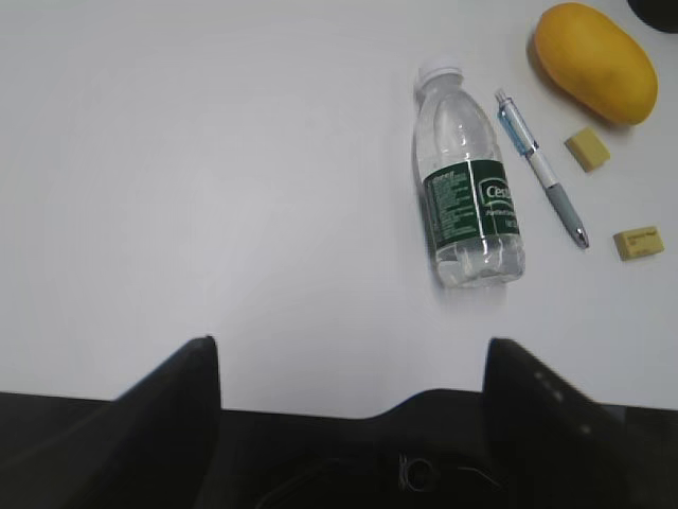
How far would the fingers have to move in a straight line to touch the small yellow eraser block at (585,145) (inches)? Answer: 15.1 inches
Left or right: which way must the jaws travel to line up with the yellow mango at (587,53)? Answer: Right
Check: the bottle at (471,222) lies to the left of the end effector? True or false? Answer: False
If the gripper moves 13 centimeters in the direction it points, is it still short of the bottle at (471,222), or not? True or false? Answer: True
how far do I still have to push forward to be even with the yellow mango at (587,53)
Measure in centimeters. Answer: 33.8 centimeters
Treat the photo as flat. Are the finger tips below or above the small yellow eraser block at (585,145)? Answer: Below
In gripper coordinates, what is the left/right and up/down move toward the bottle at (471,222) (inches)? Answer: 3.3 inches to the right, 1.7 inches down
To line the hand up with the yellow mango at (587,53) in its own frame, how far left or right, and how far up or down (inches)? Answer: 7.5 inches to the right, 2.3 inches up
